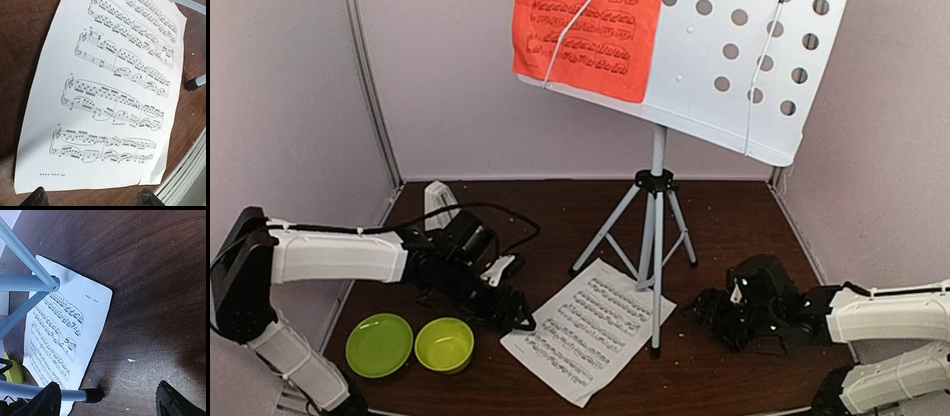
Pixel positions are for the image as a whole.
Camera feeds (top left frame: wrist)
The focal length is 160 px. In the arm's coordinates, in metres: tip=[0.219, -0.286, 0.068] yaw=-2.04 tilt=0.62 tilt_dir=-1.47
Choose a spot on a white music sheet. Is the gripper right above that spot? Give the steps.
White music sheet: pixel (110, 88)
Going straight down, the gripper lands at: (58, 162)
Gap right in the image ~ 0.057 m
Gap up in the image ~ 0.071 m
Image right, in the arm's axes = (cos(yaw), sin(yaw)) = (cos(-2.04), sin(-2.04)) = (-0.452, -0.892)
Image up, in the arm's axes = (-sin(yaw), cos(yaw)) = (0.892, -0.452)
Move = gap right * image right + gap up * image up = 0.057 * (-0.452, -0.892) + 0.071 * (0.892, -0.452) = (0.038, -0.083) m
Goal = tip + move = (0.219, -0.286) + (0.038, -0.083) = (0.257, -0.369) m
Length of the move = sqrt(0.038**2 + (-0.083)**2) = 0.091 m
Lined up (within 0.02 m)? 0.091 >= 0.02, so no
